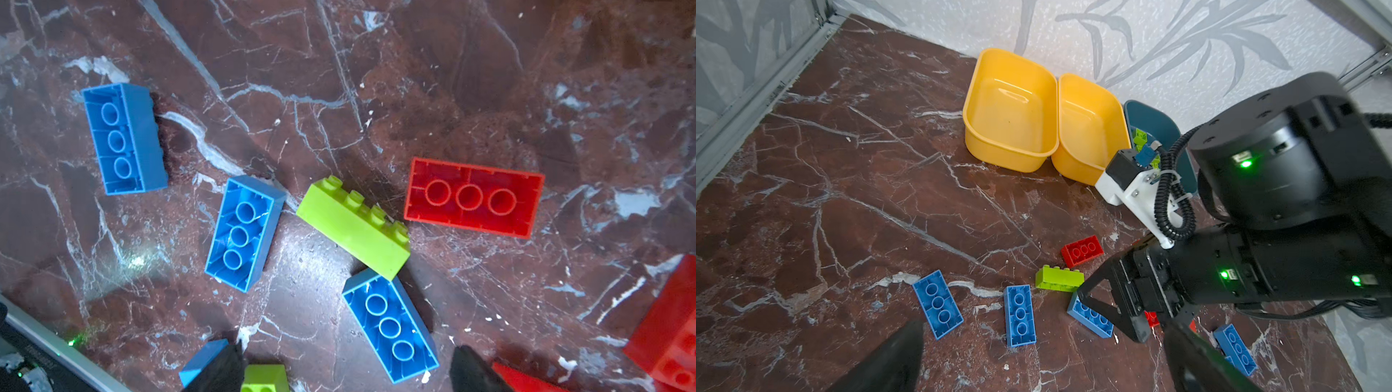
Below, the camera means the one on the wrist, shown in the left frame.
- lateral/vertical alignment correction for the lime brick at column 354, row 227
Reply in plain English.
- 8 mm right and 10 mm up in the end effector's frame.
- The blue brick at column 389, row 326 sideways from the fingers: how far? Reply in plain English.
- 31 mm right or so.
- With 50 mm more along my pointing direction, would I still be short of the lime brick at column 354, row 227?
- Yes.
